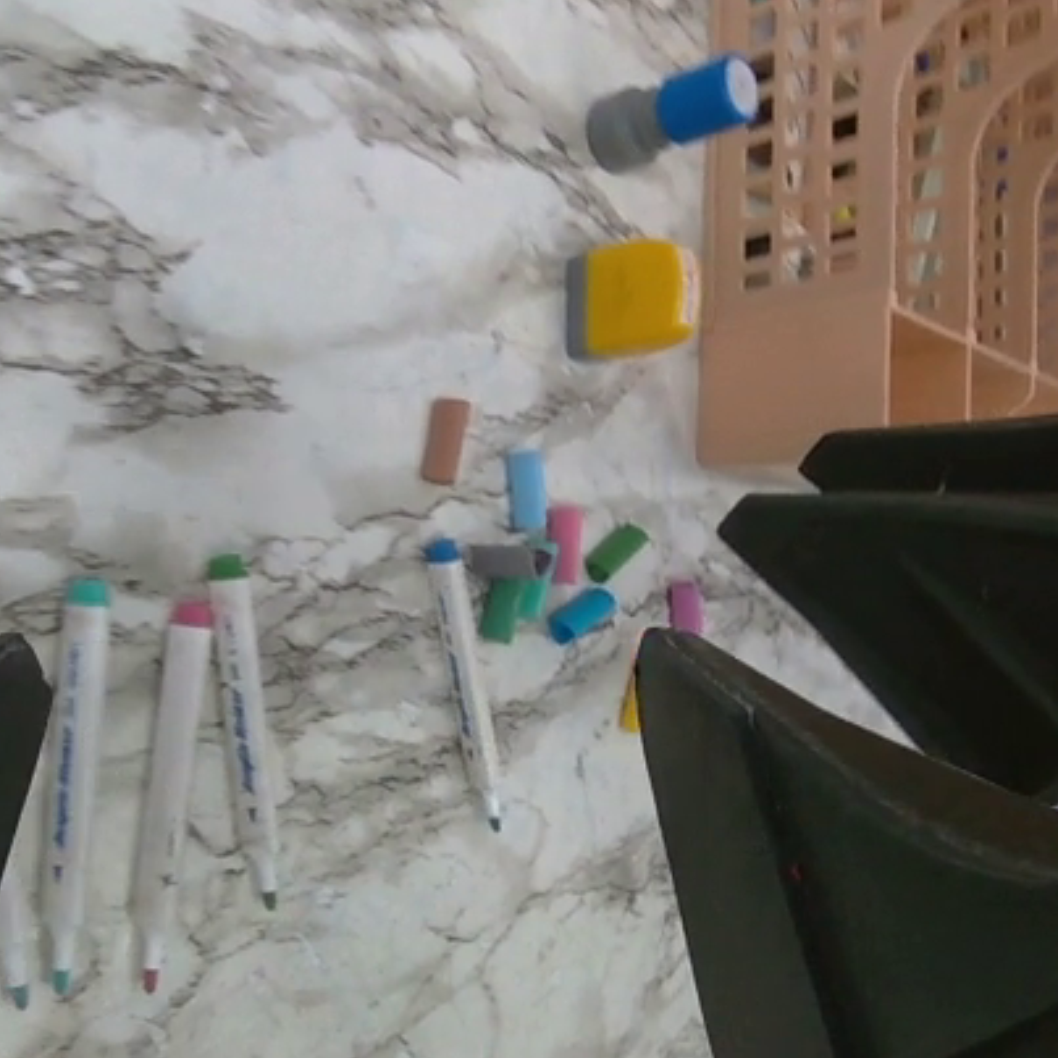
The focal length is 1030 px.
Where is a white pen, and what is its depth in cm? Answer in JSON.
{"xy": [444, 563], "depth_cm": 37.2}
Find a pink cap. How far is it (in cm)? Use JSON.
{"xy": [195, 610], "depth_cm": 30.6}
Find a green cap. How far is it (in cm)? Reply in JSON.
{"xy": [90, 592], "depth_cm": 28.3}
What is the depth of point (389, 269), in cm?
36.3
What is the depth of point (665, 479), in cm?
46.6
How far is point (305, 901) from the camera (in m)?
0.34
